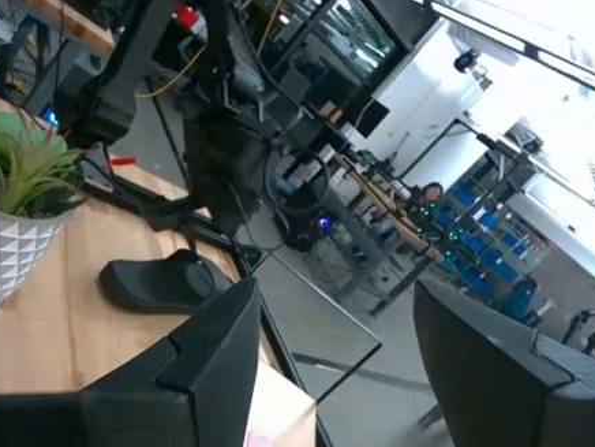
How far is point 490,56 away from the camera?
5.02 metres

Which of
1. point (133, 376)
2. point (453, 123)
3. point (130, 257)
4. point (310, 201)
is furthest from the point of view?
point (453, 123)

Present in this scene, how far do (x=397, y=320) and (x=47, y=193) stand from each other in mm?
4553

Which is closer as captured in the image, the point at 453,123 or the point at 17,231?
the point at 17,231

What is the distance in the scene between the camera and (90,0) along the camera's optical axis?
1677 millimetres

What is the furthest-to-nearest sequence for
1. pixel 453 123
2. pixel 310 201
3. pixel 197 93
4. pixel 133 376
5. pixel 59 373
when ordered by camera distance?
pixel 453 123, pixel 310 201, pixel 197 93, pixel 59 373, pixel 133 376

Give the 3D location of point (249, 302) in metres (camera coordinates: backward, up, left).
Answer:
(-0.089, -0.016, 0.010)

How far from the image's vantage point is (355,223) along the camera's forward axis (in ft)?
13.01

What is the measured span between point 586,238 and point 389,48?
307.1 centimetres

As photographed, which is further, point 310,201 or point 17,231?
point 310,201

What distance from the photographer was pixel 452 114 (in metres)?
5.19

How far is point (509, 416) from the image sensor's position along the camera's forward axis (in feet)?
0.23

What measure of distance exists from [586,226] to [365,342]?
2963mm

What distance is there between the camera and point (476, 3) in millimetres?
4090

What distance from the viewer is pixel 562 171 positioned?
192.21 inches

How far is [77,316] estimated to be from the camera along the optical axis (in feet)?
1.72

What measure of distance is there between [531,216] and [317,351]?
331.4 cm

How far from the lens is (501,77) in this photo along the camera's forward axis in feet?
16.56

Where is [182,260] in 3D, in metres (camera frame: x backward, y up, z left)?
(-0.722, -0.059, 0.186)

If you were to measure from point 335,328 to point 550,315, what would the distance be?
108.93 inches

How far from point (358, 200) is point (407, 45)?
7.177ft

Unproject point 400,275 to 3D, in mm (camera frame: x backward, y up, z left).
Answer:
(-4244, -494, -984)

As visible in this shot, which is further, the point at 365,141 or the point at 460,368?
the point at 365,141
